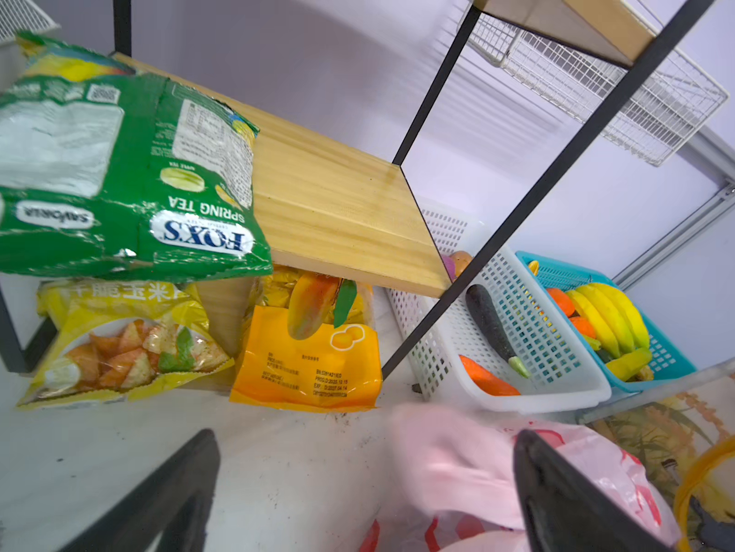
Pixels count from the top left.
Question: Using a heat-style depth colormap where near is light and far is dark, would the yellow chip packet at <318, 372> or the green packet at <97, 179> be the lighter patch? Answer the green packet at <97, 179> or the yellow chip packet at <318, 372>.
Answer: the green packet

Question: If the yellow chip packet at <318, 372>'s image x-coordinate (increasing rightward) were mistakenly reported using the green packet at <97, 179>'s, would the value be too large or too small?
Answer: too small

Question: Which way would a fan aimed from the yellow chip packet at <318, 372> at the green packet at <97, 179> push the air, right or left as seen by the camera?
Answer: left

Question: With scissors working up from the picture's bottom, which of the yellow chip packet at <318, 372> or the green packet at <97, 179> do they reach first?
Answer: the yellow chip packet

